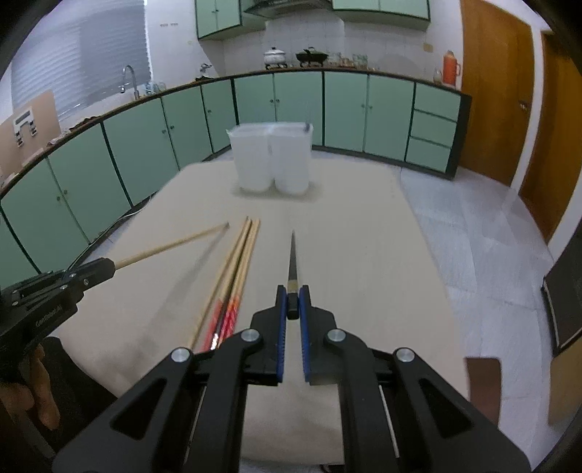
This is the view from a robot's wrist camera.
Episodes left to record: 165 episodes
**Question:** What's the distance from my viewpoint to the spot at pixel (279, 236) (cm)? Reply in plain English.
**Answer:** 33.7cm.

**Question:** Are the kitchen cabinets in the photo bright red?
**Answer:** No, they are pale green.

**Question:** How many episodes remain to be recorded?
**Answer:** 165 episodes.

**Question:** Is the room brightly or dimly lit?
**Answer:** It is brightly lit.

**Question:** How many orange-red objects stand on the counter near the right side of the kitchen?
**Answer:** One.

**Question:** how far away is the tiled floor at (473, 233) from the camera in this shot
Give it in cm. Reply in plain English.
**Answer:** Close to 103.8cm.

